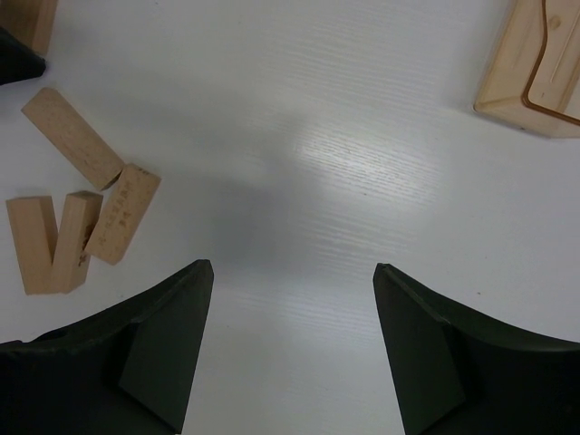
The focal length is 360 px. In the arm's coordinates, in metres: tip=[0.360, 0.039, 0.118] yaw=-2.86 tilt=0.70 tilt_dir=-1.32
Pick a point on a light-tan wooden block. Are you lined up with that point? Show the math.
Light-tan wooden block: pixel (49, 111)
Spot straight below the gripper: (286, 222)
Error right in the picture ≈ -0.168 m
Error up in the picture ≈ 0.084 m
Picture right, in the arm's axes = (cos(yaw), sin(yaw)) = (cos(-2.86), sin(-2.86)) = (-0.961, -0.278)
Picture up, in the arm's axes = (-sin(yaw), cos(yaw)) = (0.278, -0.961)
Move = error right × picture right + error up × picture up = -0.168 × (-0.961, -0.278) + 0.084 × (0.278, -0.961) = (0.185, -0.034) m
New position = tip + move = (0.360, 0.039) + (0.185, -0.034) = (0.545, 0.005) m
Distance to move = √(0.185² + (-0.034)²) = 0.188 m
Lined up (within 0.02 m)? 0.188 ≥ 0.02, so no
